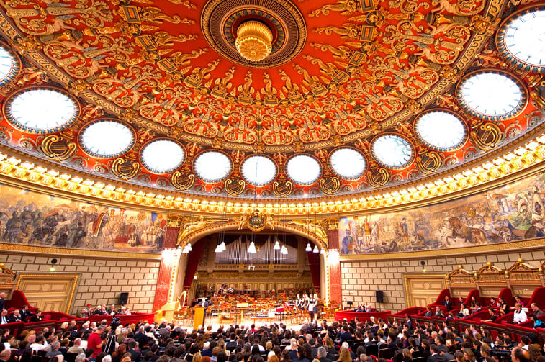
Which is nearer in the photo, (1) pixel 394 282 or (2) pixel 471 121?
(2) pixel 471 121

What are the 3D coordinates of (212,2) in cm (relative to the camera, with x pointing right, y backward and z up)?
(-225, -1112, 689)

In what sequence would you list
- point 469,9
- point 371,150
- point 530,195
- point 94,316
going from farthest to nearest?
point 371,150, point 94,316, point 530,195, point 469,9

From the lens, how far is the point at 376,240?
63.6ft

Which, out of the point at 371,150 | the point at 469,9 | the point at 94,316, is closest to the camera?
the point at 469,9

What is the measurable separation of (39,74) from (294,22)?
11937 millimetres

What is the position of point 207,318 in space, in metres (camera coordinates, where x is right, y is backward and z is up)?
(-4.27, -21.47, -9.30)

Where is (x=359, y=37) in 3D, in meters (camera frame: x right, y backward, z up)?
(3.71, -11.74, 6.10)

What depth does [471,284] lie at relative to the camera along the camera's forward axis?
14.7m

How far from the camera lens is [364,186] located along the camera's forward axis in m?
20.6

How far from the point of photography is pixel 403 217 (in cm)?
1845

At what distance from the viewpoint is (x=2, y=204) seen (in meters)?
15.7

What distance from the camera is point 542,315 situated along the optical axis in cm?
906

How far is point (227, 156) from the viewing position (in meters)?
21.9

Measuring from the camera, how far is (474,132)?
576 inches

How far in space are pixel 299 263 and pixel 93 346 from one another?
2092 cm

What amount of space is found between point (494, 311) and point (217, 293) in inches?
833

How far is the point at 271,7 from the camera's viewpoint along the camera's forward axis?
11220 millimetres

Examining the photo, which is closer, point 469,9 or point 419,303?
point 469,9

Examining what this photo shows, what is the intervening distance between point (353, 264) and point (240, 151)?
36.6 feet

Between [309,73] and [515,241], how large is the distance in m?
12.7

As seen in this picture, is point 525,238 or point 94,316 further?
point 94,316

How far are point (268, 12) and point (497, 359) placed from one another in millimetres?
12798
